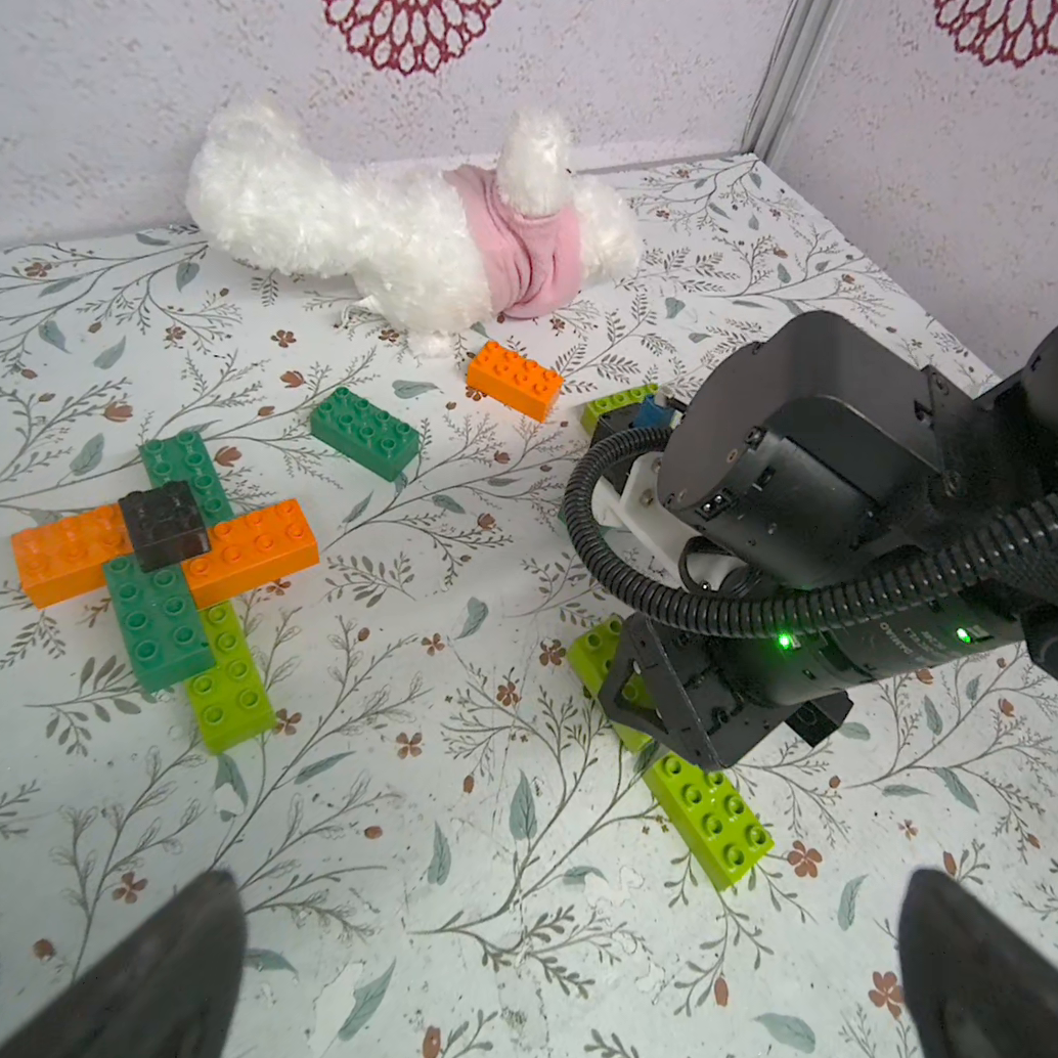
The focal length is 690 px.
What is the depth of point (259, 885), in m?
0.310
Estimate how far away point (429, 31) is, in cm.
57.8
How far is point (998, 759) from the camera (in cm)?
43.0
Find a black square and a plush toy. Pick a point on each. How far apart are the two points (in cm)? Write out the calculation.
Black square: at (162, 511), depth ≈ 34.2 cm
Plush toy: at (461, 247), depth ≈ 46.3 cm
Difference across the image ≈ 21.0 cm
Depth difference = 46.3 − 34.2 = 12.1 cm
Distance = √(difference across the image² + depth difference²) = √(21.0² + 12.1²) = 24.2 cm
